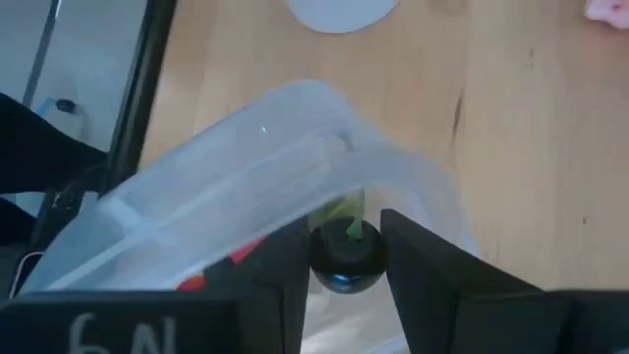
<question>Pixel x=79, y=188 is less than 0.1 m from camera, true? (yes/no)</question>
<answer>no</answer>
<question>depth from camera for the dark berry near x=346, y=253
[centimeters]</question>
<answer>9.3 cm</answer>
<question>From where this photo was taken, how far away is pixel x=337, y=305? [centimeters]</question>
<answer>17.8 cm</answer>
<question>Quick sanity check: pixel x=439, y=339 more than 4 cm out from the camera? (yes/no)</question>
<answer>yes</answer>
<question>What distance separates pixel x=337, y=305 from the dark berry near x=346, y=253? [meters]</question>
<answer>0.099 m</answer>
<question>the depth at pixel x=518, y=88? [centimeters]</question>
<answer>17.7 cm</answer>
